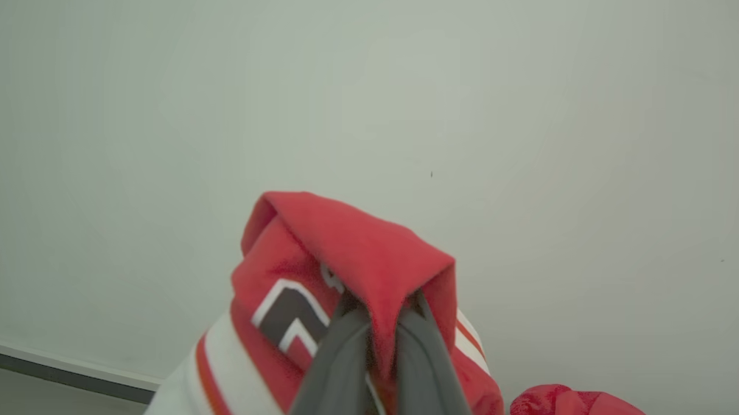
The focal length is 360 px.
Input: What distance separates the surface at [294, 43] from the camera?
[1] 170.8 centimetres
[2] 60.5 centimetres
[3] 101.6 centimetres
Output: 2
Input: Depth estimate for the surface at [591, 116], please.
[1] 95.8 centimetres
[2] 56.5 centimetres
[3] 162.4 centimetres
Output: 2
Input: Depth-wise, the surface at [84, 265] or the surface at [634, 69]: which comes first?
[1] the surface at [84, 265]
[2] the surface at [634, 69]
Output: 2
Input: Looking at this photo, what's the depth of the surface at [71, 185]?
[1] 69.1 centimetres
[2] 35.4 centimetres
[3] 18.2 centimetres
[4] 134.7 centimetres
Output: 1
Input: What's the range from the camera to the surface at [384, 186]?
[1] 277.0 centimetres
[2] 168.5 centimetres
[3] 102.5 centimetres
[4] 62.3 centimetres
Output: 4
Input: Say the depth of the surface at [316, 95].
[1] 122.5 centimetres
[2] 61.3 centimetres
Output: 2
